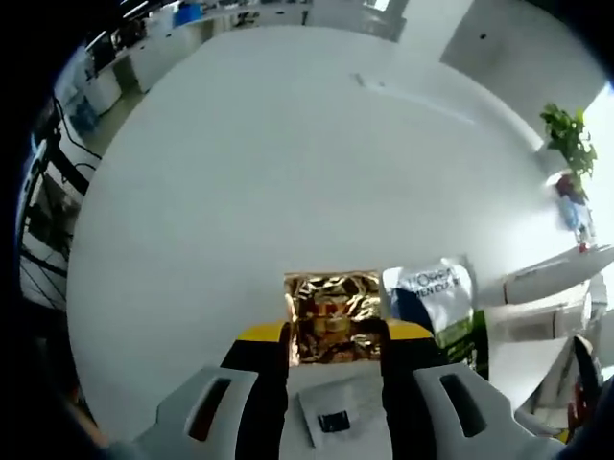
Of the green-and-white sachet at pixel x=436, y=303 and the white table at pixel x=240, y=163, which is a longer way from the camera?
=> Probably the white table.
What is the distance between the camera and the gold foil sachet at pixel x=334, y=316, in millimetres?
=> The camera is 126 millimetres from the gold foil sachet at pixel x=334, y=316.
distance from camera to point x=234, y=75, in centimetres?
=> Roughly 24.2 centimetres.
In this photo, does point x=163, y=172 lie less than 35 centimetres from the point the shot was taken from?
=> Yes
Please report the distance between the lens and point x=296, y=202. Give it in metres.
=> Roughly 0.170 metres.
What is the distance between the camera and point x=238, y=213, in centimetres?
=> Estimated at 15.8 centimetres.
